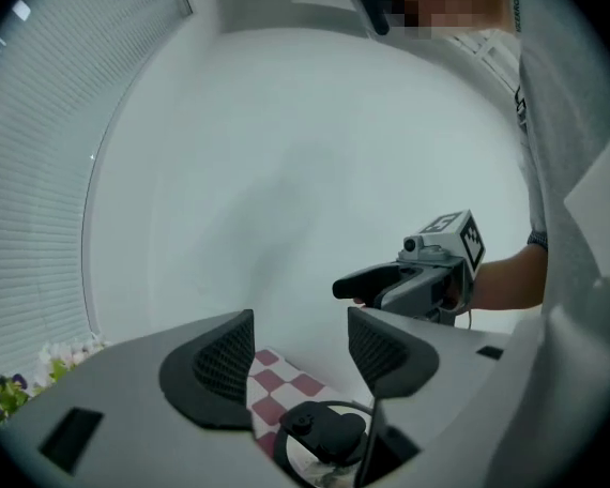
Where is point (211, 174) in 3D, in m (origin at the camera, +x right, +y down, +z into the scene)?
(-0.361, -0.263, 0.534)

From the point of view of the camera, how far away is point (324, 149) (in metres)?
0.562

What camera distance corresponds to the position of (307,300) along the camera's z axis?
57.2 cm

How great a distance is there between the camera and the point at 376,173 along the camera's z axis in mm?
580

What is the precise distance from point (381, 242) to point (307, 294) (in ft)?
1.107

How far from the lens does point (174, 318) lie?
0.541 m

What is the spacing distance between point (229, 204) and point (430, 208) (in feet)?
2.733

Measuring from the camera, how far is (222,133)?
0.529m

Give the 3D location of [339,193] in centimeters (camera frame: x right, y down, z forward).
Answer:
(12.9, -18.6, 57.0)

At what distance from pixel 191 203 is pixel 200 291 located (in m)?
0.342

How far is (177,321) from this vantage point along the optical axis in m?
0.544

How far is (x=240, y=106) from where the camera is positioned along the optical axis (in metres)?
0.529

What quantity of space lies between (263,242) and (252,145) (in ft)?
1.257

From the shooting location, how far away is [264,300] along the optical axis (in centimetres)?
56.3

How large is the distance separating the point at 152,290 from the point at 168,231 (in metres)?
0.278

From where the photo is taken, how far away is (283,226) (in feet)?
1.836

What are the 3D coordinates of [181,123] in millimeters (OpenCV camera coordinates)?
(-568, -546, 508)

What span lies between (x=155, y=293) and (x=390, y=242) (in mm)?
994
